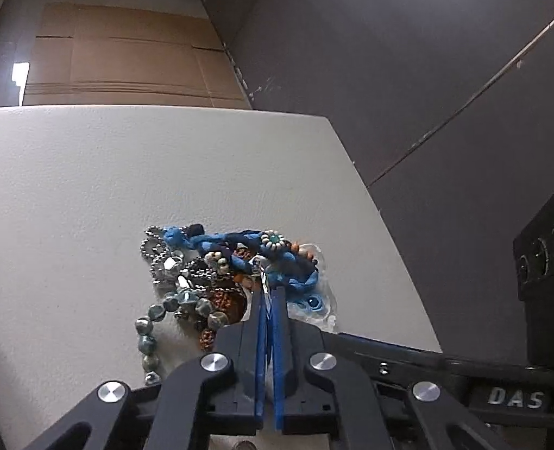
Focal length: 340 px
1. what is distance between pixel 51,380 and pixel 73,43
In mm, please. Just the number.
1031
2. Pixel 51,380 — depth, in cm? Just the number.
11.8
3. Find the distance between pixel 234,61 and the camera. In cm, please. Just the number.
107.1
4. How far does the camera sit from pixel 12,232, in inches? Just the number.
5.4
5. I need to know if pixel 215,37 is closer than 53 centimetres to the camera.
No
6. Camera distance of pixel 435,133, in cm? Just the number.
58.0
